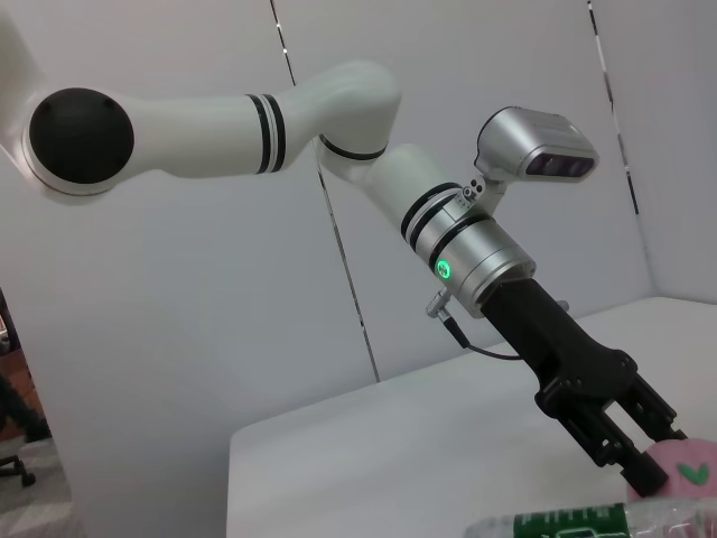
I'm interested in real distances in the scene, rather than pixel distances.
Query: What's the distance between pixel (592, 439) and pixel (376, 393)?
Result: Between pixel (592, 439) and pixel (376, 393), the distance is 43cm.
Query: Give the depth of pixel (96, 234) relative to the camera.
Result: Pixel (96, 234) is at a depth of 84cm.
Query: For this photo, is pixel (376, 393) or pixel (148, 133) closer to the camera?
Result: Out of pixel (376, 393) and pixel (148, 133), closest to the camera is pixel (148, 133).
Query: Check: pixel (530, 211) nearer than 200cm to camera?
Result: yes
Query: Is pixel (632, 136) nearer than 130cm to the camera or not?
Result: yes
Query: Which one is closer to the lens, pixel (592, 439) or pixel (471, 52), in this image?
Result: When pixel (592, 439) and pixel (471, 52) are compared by distance to the camera, the closer is pixel (592, 439).
